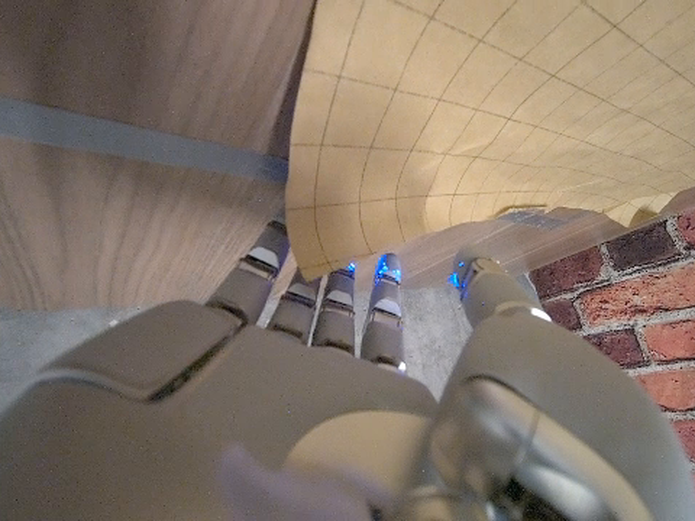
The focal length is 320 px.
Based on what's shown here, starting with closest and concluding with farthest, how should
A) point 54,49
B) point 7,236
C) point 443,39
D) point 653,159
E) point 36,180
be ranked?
point 54,49 < point 443,39 < point 36,180 < point 7,236 < point 653,159

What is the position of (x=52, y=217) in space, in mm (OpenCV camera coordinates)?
(-140, -18, 163)

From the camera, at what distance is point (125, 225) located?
182 millimetres

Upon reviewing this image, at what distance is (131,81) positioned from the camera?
11.0 centimetres

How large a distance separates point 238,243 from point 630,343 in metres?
0.626

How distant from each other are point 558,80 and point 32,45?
7.64 inches

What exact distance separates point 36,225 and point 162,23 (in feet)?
0.423

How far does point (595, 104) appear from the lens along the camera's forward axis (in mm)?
172

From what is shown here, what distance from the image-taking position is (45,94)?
4.26 inches

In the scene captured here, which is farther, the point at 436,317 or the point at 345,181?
the point at 436,317

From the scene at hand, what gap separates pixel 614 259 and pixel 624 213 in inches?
9.69

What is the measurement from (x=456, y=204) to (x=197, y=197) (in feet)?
0.508

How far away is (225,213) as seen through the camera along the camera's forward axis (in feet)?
0.635

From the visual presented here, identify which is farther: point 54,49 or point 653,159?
point 653,159

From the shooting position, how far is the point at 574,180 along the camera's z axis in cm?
25.9

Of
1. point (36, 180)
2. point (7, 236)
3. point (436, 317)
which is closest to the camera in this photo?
point (36, 180)

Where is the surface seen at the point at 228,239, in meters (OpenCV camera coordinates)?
(-0.080, -0.013, 0.224)

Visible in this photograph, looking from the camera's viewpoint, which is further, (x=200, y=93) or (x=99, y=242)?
(x=99, y=242)

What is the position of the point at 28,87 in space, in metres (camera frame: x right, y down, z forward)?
(-0.096, -0.048, 0.105)

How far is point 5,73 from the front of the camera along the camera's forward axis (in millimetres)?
100

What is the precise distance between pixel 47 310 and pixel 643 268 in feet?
2.463

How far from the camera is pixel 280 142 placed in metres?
0.150

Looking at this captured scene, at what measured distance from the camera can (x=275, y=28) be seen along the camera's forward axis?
103mm
